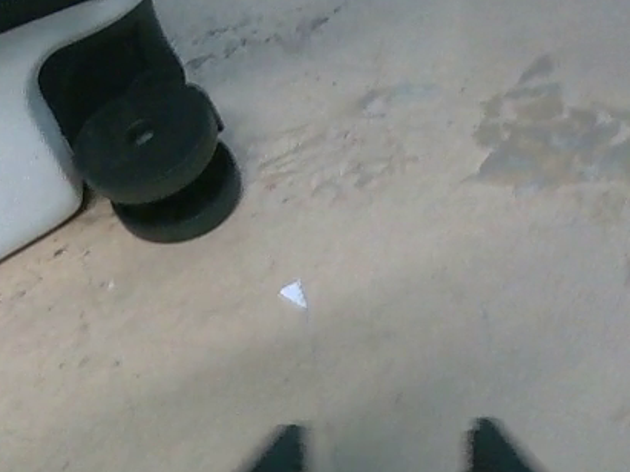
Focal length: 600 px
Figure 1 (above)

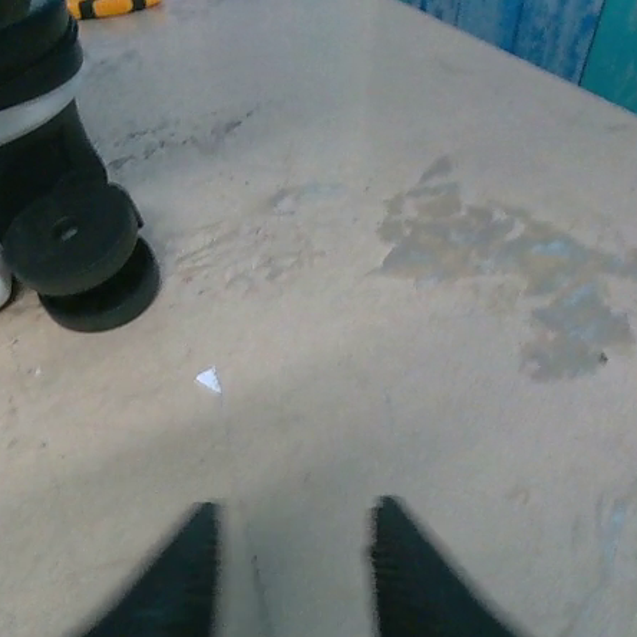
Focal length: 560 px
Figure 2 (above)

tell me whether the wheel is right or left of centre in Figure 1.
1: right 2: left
2
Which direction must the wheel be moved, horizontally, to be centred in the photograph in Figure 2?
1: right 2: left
1
